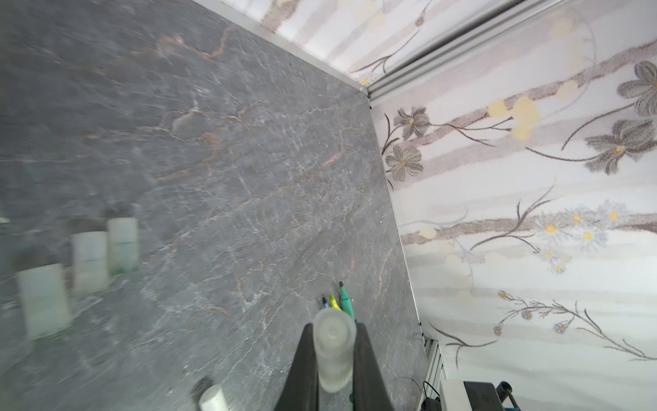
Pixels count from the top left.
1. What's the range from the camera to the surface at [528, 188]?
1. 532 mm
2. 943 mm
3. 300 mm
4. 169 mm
1
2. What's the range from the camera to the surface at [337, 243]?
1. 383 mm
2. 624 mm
1
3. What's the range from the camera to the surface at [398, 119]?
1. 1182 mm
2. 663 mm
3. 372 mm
2
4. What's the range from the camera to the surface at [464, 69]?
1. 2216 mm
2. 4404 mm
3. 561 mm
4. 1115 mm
3
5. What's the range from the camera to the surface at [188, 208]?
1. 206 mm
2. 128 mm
1
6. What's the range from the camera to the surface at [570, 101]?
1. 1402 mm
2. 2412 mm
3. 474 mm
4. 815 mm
3
